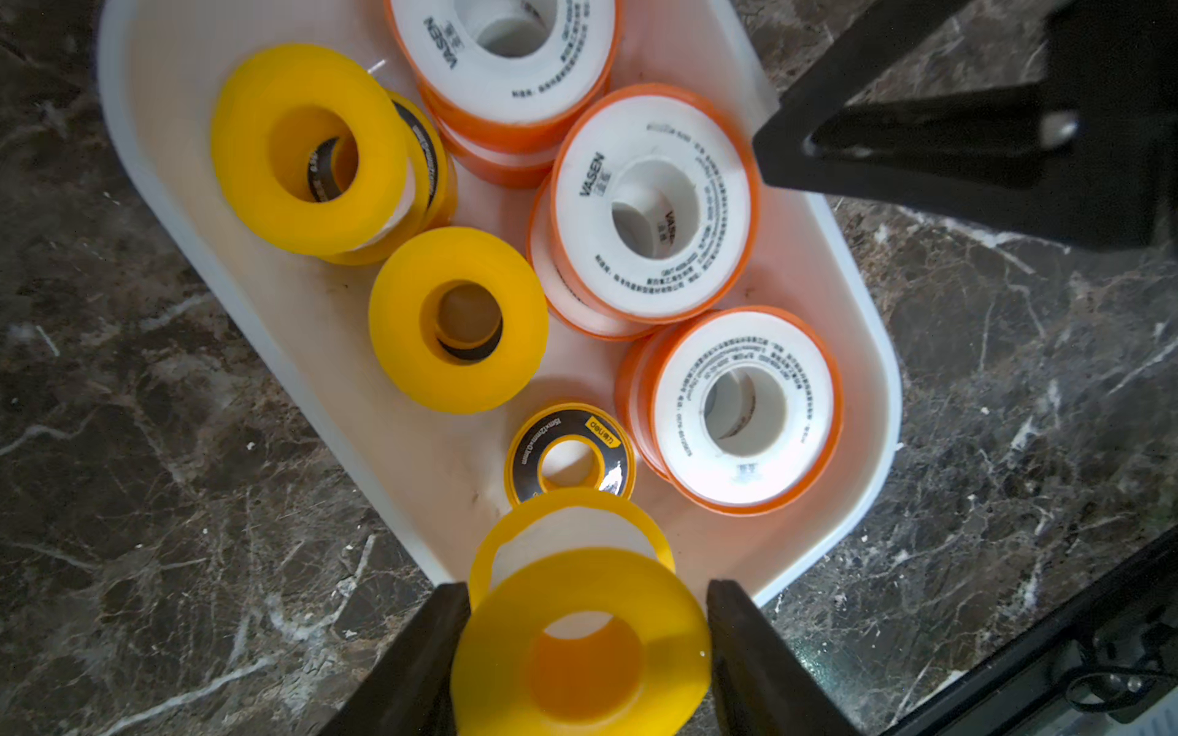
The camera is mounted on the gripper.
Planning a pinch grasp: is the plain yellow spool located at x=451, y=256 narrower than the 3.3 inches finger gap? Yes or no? Yes
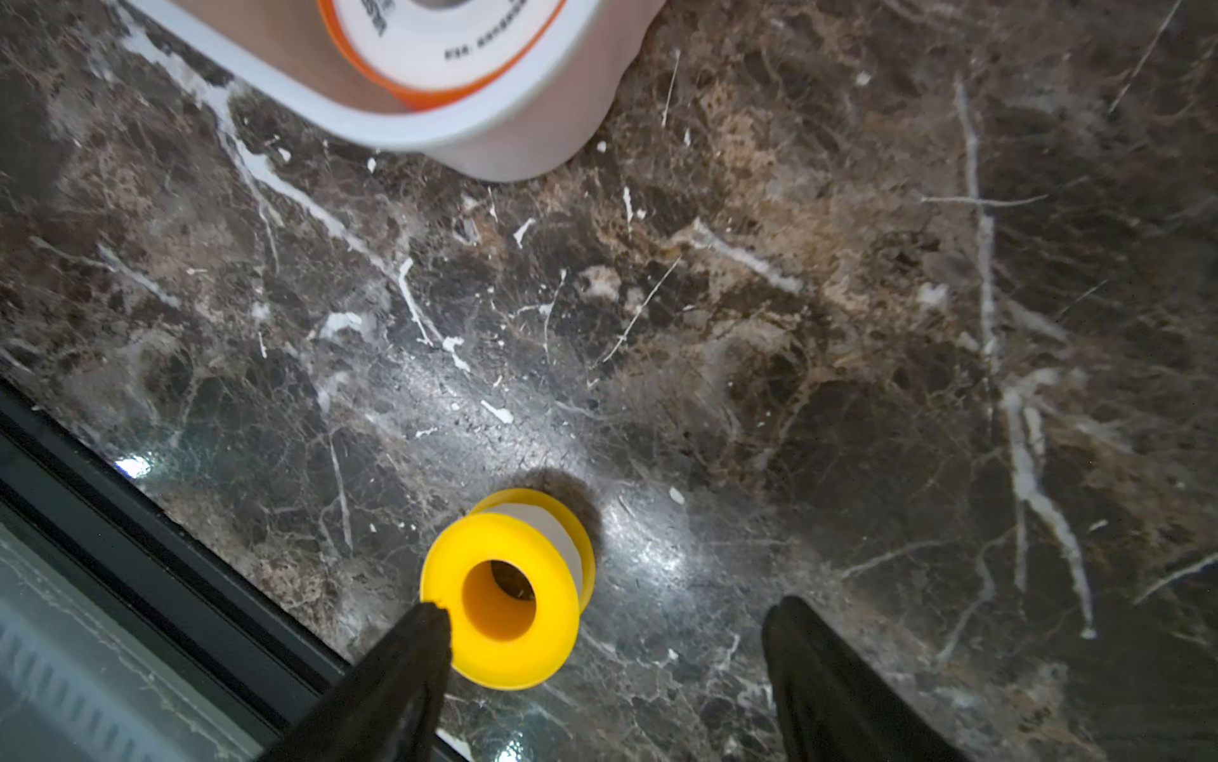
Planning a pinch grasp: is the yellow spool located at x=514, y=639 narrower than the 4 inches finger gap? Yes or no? Yes
